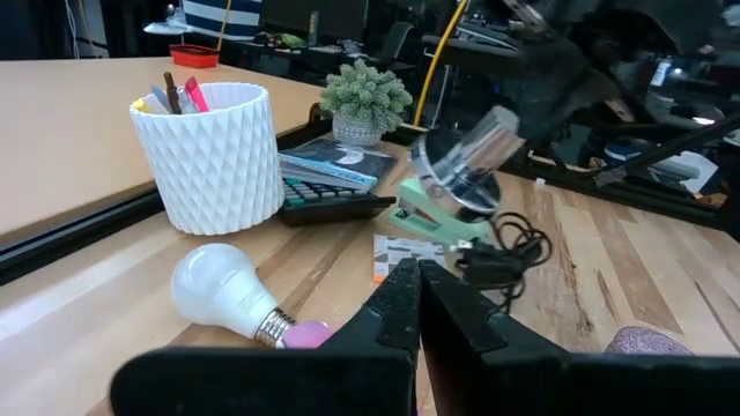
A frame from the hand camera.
[request] Sweeping your gaze up the frame from its lower edge, which would you notice first, the calculator or the white lightbulb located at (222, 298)?
[reply] The white lightbulb
[request] If this photo were flipped upside down, would the white lightbulb appear below the calculator?
[reply] No
[request] Which side edge of the image, left or right, would the white lightbulb reach if pushed sideways along the longest route out?
[reply] Right
